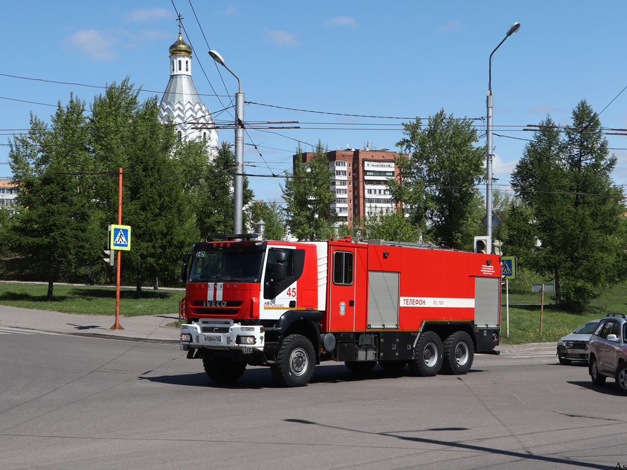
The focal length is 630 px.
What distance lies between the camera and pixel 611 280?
4730cm

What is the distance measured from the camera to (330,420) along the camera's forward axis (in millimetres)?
8787

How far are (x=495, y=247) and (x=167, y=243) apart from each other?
2137 cm

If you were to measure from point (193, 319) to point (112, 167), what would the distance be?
38.6 metres

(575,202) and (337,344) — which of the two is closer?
(337,344)

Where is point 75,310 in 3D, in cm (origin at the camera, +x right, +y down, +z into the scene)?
(-1126, 359, 3009)

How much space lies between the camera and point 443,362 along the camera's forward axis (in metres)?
15.5

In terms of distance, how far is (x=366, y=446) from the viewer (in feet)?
23.4

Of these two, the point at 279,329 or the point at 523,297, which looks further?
the point at 523,297

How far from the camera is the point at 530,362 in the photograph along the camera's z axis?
19714 millimetres

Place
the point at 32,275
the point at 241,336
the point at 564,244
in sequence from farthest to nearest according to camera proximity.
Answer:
1. the point at 32,275
2. the point at 564,244
3. the point at 241,336

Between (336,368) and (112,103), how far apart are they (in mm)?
49441

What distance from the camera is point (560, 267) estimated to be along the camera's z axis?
47.1 metres

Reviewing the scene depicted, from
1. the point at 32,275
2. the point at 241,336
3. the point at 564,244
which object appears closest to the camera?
the point at 241,336

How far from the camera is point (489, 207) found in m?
22.5

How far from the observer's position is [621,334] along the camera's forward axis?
12.6m

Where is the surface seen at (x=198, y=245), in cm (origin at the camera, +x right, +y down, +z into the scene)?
(-235, 22, 1292)

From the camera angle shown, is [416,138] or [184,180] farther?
[416,138]

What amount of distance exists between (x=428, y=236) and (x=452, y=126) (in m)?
11.2

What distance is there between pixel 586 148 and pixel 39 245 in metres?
44.4

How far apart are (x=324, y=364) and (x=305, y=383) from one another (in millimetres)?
5363

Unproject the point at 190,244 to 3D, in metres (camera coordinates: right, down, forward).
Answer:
(-7.38, 0.58, 38.18)

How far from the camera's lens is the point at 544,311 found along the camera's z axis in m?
45.3
